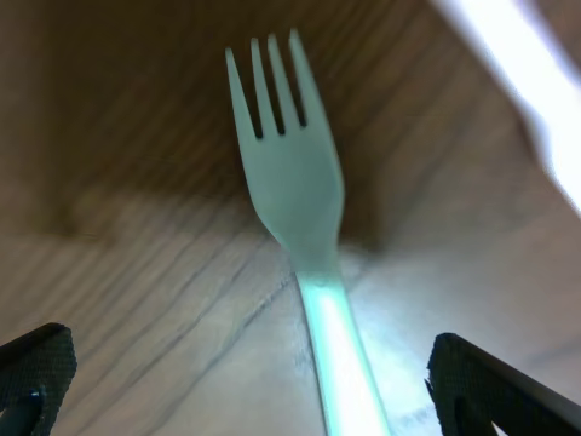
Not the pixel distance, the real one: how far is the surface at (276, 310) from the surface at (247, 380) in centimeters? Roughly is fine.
3 cm
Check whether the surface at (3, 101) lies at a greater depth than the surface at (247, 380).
no
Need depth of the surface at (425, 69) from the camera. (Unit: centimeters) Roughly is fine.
11 cm
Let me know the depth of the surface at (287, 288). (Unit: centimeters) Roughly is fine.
12 cm
